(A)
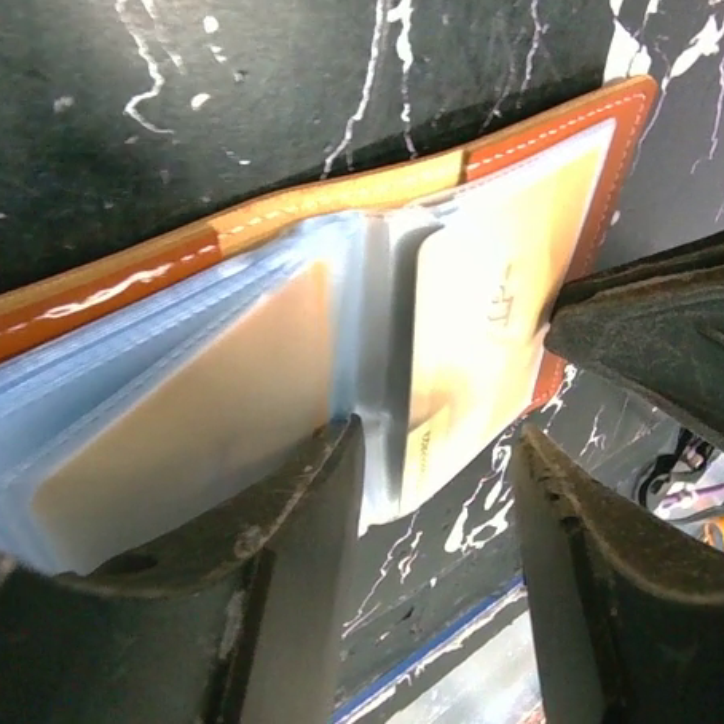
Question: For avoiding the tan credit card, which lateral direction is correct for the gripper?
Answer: Left.

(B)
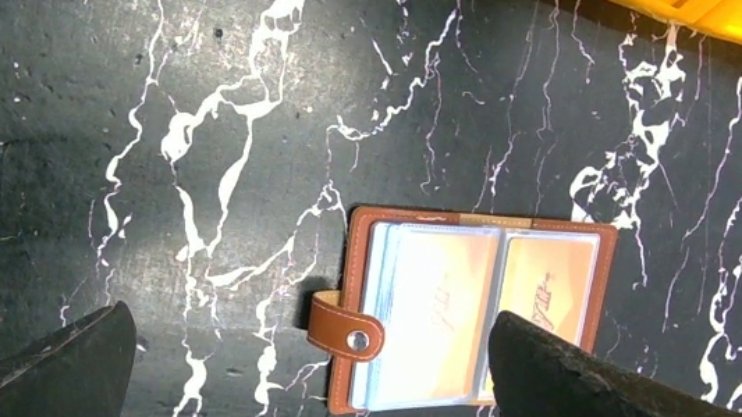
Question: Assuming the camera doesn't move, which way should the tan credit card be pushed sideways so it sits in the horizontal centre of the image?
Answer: Left.

